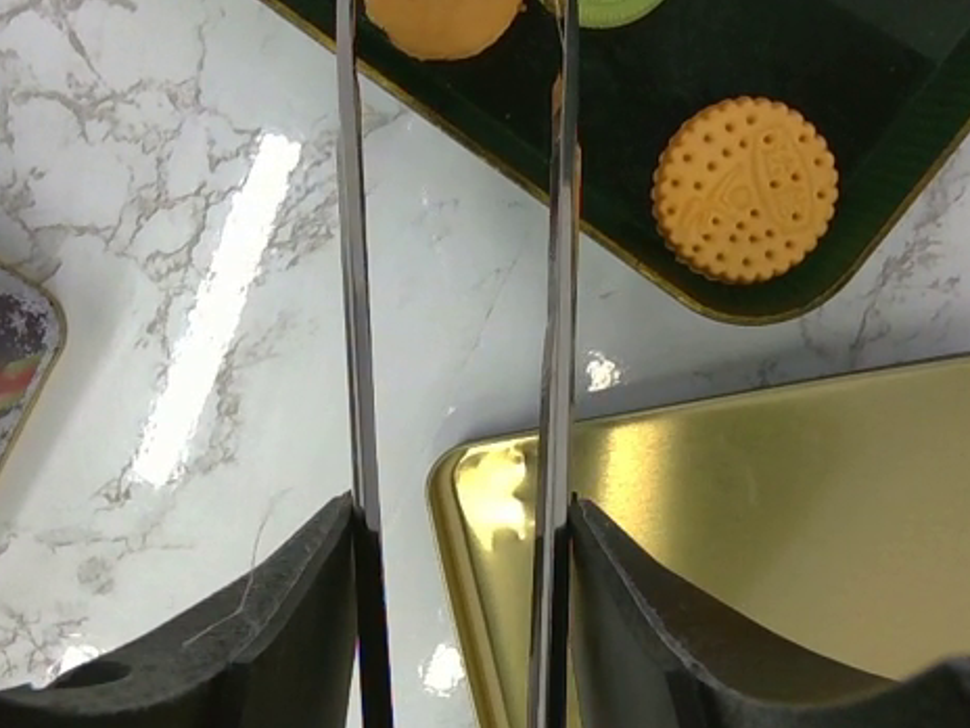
I'd like to know the width of the orange cookie at (747,174). Tell me briefly.
Around 47 mm, I'd say.
